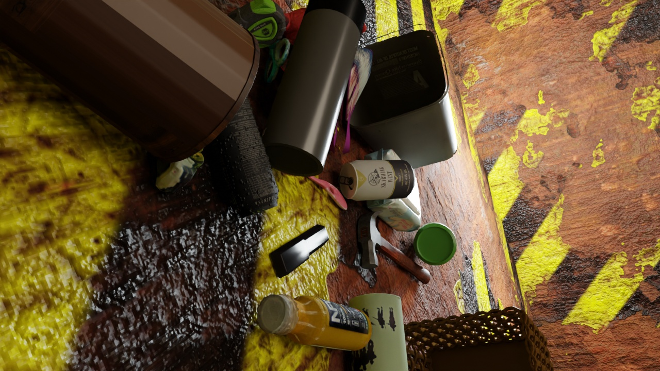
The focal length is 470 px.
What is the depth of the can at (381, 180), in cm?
76.7
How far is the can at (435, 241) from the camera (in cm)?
98.6
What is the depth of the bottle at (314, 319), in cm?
54.5
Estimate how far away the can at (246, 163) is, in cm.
49.6
